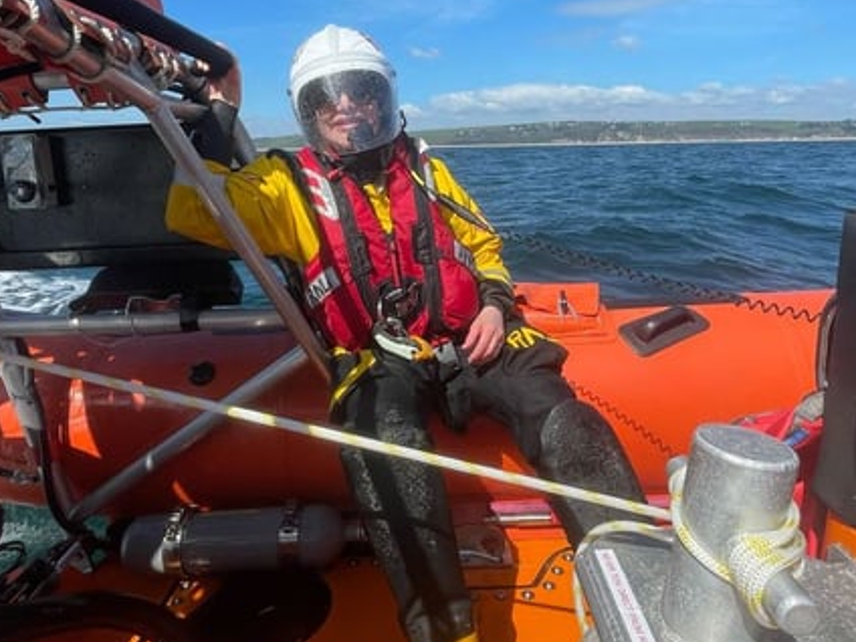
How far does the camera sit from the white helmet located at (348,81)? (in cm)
190 centimeters
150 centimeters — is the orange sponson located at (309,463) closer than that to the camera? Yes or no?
no
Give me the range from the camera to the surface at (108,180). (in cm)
180 centimeters
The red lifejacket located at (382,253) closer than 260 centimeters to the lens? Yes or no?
yes
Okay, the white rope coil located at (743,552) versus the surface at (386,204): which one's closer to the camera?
the white rope coil located at (743,552)
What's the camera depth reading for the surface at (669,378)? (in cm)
206 centimeters
